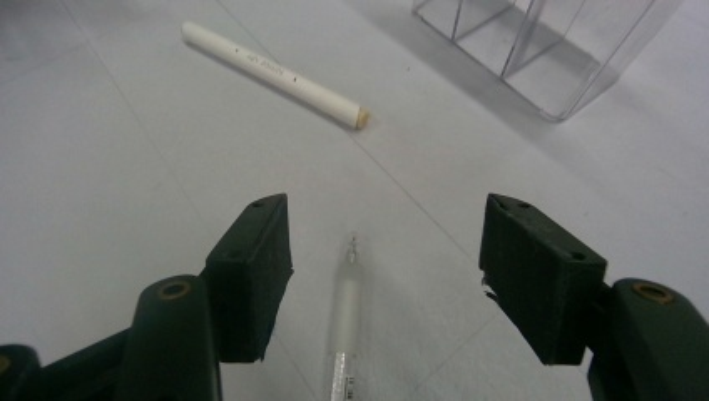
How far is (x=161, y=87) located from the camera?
23.2 cm

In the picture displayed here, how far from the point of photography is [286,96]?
223mm

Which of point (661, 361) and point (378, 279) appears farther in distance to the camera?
point (378, 279)

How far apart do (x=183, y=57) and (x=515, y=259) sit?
0.245 meters

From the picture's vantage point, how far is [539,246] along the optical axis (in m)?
0.076

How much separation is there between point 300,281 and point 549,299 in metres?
0.120

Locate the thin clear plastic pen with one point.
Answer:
(348, 308)

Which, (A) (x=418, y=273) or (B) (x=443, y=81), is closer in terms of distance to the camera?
(A) (x=418, y=273)

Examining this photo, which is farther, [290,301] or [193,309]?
[290,301]

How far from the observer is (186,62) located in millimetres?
241

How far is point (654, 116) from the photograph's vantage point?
0.202 metres

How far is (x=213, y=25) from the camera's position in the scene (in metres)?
0.255

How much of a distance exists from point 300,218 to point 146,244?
0.080 metres

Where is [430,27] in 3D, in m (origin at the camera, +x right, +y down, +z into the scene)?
(0.051, -0.115, 0.242)

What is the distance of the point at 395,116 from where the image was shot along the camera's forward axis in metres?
0.211

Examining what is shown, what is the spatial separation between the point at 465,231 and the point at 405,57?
0.396ft

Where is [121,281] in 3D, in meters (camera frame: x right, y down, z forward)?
(-0.115, 0.040, 0.178)

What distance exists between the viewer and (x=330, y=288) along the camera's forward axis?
6.71 inches

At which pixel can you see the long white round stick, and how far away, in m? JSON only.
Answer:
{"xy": [273, 74], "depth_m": 0.217}
